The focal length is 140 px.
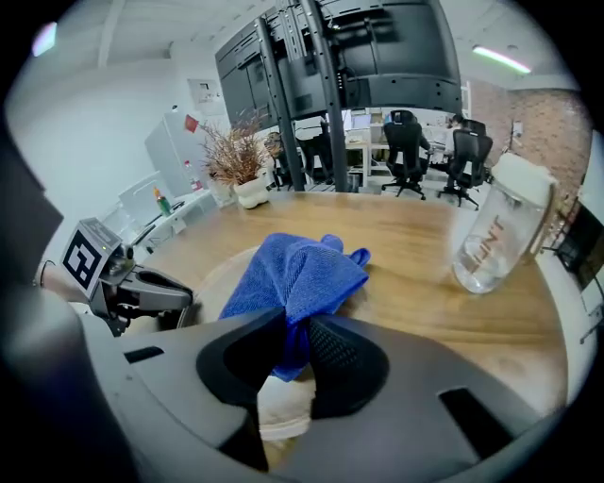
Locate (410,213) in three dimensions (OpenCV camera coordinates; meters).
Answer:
(0.241, -0.056, 0.260)

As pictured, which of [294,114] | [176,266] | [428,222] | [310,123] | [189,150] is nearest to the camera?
[428,222]

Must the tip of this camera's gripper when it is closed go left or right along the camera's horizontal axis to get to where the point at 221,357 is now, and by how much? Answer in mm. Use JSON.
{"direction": "left", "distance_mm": 25}

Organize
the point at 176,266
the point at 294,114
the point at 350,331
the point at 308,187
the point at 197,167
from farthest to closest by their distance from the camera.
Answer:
the point at 308,187
the point at 197,167
the point at 294,114
the point at 176,266
the point at 350,331

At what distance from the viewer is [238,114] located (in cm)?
67.1

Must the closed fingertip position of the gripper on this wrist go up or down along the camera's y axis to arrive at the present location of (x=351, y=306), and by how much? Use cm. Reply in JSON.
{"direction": "down", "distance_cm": 2.5}

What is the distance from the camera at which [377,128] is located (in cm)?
211.9

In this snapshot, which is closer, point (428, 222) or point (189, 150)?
point (428, 222)

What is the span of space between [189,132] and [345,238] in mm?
1710

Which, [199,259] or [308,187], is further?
[308,187]

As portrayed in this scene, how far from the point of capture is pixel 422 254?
180mm

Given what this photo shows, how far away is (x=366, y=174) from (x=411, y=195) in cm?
75.6

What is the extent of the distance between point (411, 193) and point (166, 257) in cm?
267.6

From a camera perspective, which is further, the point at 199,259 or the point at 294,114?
the point at 294,114

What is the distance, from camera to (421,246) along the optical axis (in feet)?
0.63

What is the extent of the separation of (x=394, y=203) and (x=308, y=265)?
31.0 cm

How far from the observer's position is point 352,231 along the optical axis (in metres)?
0.26

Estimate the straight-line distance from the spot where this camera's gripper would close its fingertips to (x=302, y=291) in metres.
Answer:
0.02

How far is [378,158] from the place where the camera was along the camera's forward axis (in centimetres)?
266.6

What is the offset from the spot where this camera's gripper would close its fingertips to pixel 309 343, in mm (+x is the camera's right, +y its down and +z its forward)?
(15, 27, -11)

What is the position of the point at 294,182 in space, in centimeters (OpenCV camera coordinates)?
(-1.7, -26.5, 63.3)

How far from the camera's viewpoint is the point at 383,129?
1426 mm

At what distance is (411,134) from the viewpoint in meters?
1.18

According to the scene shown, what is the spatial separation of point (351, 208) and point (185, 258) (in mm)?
428

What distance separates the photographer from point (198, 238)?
0.37 meters

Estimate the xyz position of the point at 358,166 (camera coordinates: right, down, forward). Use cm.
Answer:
(107.8, -133.1, 231.4)

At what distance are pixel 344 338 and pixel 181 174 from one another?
166.4cm
